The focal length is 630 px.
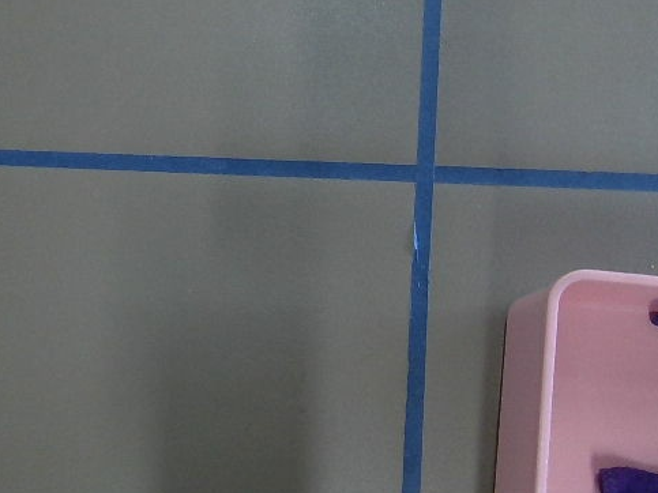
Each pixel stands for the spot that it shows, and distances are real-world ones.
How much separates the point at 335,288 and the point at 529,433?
0.132 meters

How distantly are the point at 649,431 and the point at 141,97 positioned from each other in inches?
13.56

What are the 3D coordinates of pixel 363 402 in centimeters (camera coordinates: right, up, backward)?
(1.9, -8.8, -35.7)

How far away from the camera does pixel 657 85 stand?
0.367 metres

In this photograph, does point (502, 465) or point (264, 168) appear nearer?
point (502, 465)

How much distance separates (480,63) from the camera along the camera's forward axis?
1.218 ft

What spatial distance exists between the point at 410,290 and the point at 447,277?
22 mm

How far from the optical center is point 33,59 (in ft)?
1.246

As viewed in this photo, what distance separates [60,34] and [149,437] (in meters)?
0.250

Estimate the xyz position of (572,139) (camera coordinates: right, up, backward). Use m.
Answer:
(0.139, 0.061, -0.366)

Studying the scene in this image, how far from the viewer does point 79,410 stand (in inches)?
14.15

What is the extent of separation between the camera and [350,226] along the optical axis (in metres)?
0.365

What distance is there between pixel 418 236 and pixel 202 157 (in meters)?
0.135

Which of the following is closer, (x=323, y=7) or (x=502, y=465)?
(x=502, y=465)

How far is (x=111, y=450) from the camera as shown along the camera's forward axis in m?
0.357

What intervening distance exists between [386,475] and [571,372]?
0.117m

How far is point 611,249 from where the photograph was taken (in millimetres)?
360

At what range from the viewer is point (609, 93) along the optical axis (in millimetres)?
368

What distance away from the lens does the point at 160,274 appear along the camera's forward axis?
366 mm

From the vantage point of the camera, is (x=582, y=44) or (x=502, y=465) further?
(x=582, y=44)

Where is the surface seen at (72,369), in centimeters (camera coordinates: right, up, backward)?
(-15.0, -7.2, -36.2)
